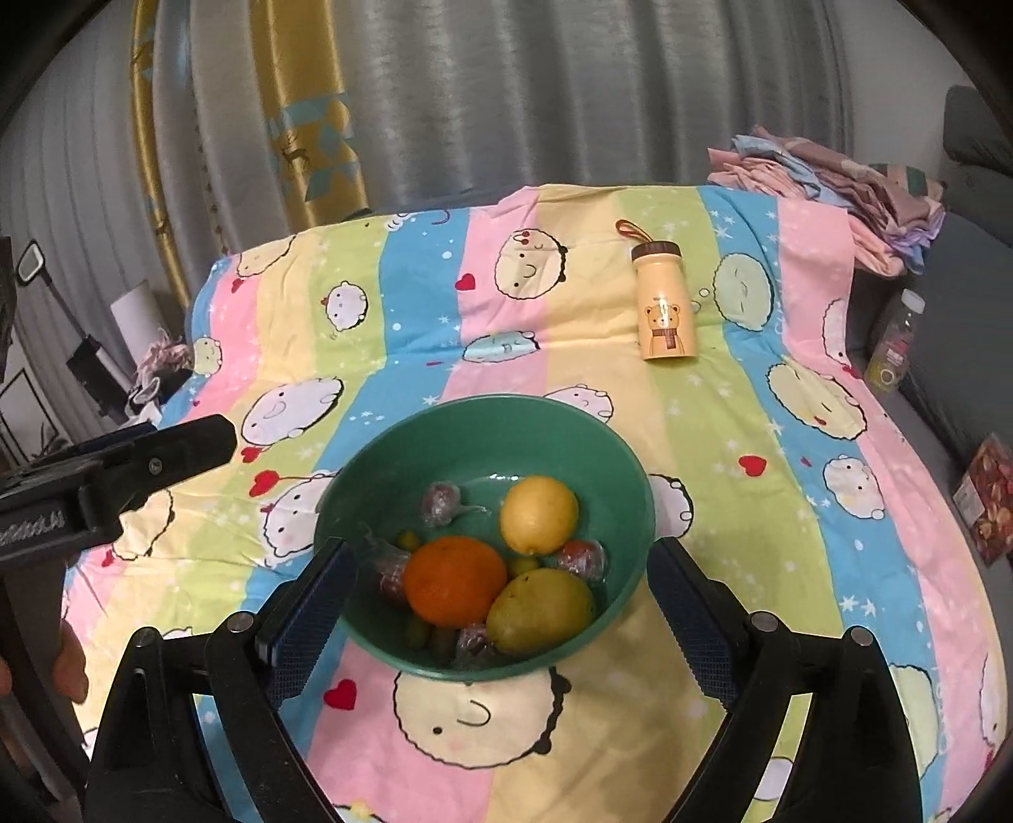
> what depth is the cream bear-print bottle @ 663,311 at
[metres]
0.398 m
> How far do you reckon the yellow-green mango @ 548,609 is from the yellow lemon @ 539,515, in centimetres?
7.1 cm
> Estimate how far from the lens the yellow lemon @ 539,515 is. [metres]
0.250 m
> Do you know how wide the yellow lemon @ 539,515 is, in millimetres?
54 mm
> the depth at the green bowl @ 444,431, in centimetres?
30.3 cm
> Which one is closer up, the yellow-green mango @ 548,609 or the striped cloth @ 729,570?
The yellow-green mango
